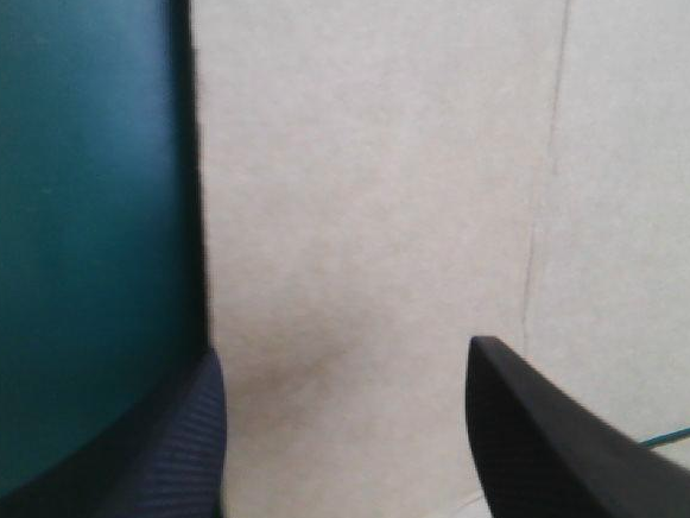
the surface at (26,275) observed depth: 12.3 cm
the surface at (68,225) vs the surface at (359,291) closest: The surface at (68,225)
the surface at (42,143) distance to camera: 11.7 cm
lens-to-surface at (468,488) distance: 19.2 cm
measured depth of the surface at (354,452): 17.1 cm
